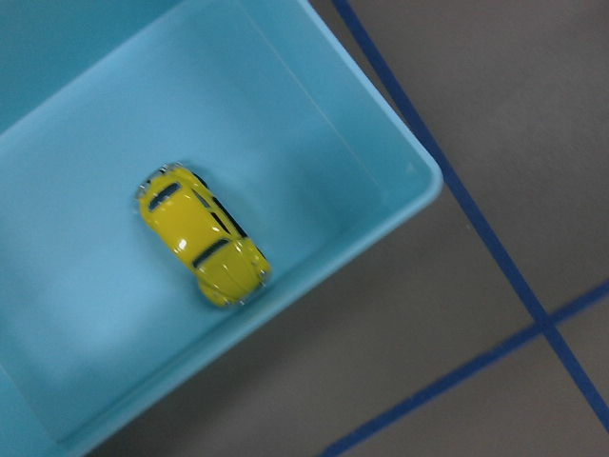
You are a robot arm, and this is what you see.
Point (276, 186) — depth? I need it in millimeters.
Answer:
324 millimeters
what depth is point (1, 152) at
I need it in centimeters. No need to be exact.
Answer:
33 centimeters
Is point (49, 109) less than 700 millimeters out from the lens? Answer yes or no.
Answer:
yes
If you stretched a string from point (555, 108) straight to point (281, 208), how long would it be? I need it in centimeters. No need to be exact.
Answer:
22 centimeters
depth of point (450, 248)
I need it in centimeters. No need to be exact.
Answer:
32 centimeters
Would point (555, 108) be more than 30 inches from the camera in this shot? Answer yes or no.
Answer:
no
